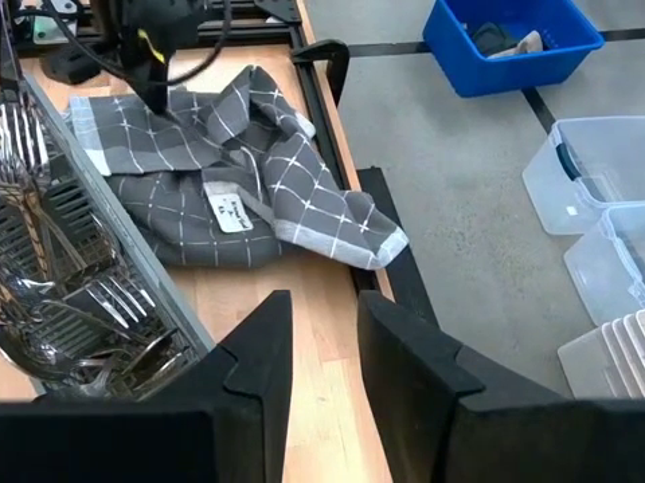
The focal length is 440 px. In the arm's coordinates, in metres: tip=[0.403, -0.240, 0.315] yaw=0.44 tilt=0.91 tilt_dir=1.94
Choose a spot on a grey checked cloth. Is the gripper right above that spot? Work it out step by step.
Grey checked cloth: pixel (245, 175)
Going straight down, the gripper lands at: (260, 449)
Offset right in the image ~ -0.025 m
Offset up in the image ~ 0.263 m
Image right, in the arm's axes = (cos(yaw), sin(yaw)) = (cos(0.44), sin(0.44)) = (0.905, 0.426)
Image up, in the arm's axes = (-sin(yaw), cos(yaw)) = (-0.426, 0.905)
Move = offset right * image right + offset up * image up = -0.025 * (0.905, 0.426) + 0.263 * (-0.426, 0.905) = (-0.135, 0.227) m
Goal = tip + move = (0.403, -0.240) + (-0.135, 0.227) = (0.268, -0.013) m
Distance to move = sqrt((-0.135)**2 + 0.227**2) = 0.264 m
Lined up (within 0.02 m)? 0.264 >= 0.02, so no
